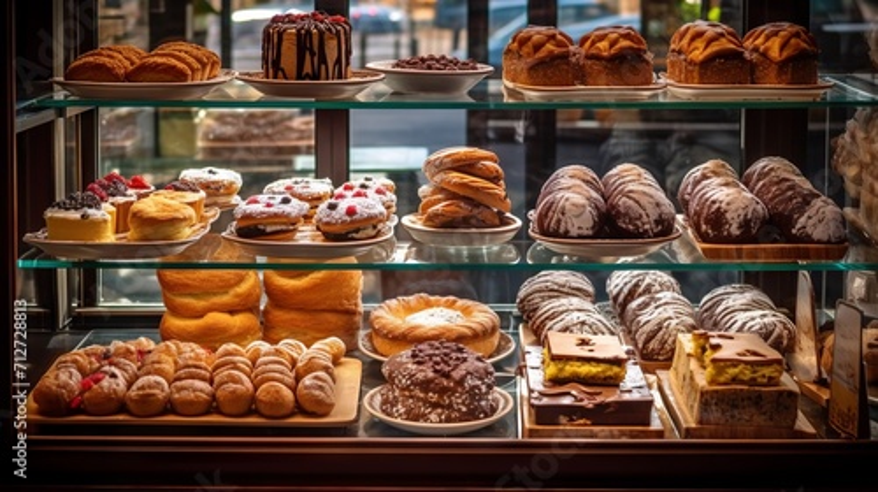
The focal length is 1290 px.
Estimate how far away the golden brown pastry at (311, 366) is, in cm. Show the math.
Endpoints: (295, 366), (335, 365)
Physical span ~ 8.8 cm
Span in pixels = sqrt((335 - 295)**2 + (366 - 365)**2) = 40 px
Distance = focal length * physical span / span in pixels = 1290 * 8.8 / 40 = 283.8 cm
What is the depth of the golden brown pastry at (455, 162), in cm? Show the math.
Endpoints: (422, 169), (494, 152)
Physical span ~ 16.7 cm
Span in pixels = sqrt((494 - 422)**2 + (169 - 152)**2) = 74 px
Distance = focal length * physical span / span in pixels = 1290 * 16.7 / 74 = 291.1 cm
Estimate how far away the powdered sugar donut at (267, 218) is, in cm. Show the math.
Endpoints: (233, 213), (309, 210)
Physical span ~ 16.3 cm
Span in pixels = sqrt((309 - 233)**2 + (213 - 210)**2) = 76 px
Distance = focal length * physical span / span in pixels = 1290 * 16.3 / 76 = 276.7 cm
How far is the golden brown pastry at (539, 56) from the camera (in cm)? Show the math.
Endpoints: (502, 56), (575, 56)
Physical span ~ 16.0 cm
Span in pixels = 575 - 502 = 73 px
Distance = focal length * physical span / span in pixels = 1290 * 16.0 / 73 = 282.7 cm
